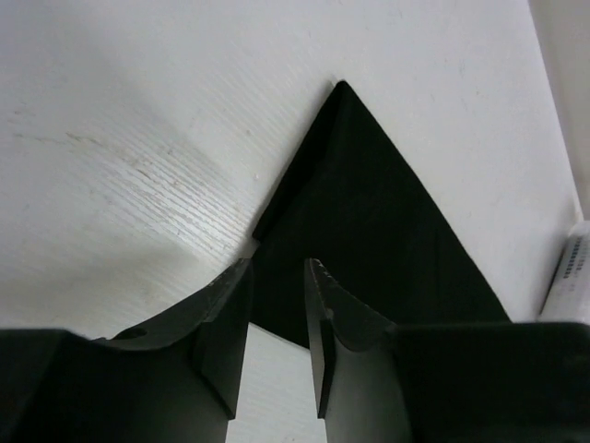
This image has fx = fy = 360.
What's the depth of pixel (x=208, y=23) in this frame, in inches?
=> roughly 7.0in
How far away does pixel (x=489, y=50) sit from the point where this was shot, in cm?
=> roughly 39.4cm
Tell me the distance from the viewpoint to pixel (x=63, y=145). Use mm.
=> roughly 141mm
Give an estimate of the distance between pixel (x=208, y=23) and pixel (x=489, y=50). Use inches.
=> roughly 13.9in
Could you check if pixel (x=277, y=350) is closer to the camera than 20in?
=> yes
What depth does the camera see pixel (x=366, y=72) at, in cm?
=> roughly 25.9cm
